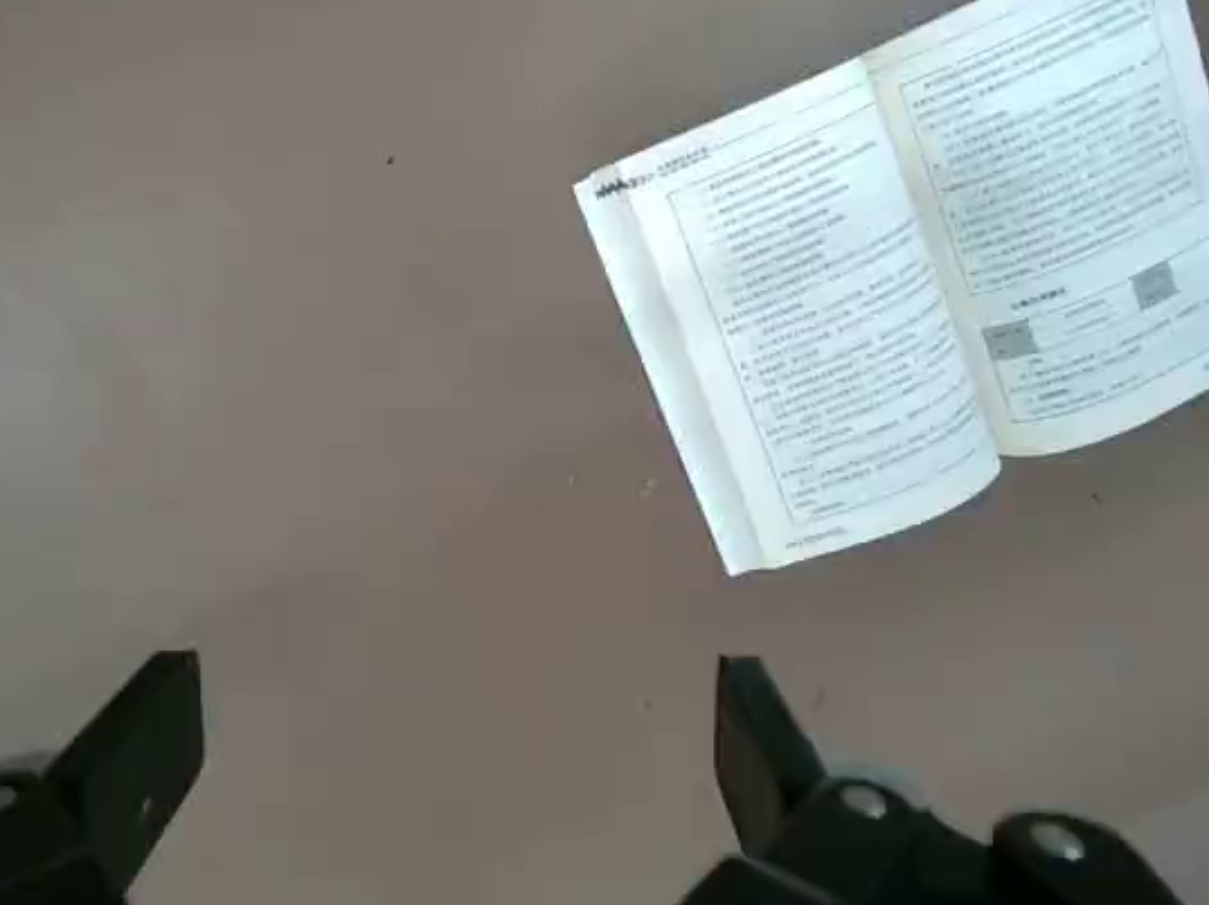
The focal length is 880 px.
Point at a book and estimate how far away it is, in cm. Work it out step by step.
Position in the image: (935, 264)
Endpoints: (861, 56), (1040, 452)
Apparent span = √((1040 - 861)² + (452 - 56)²) = 435 px
Actual span ≈ 23.9 cm
Distance from the camera = focal length · actual span / apparent span = 880 · 23.9 / 435 = 48.3 cm
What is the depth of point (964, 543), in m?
0.51
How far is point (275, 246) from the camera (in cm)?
44.5
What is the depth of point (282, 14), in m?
0.43
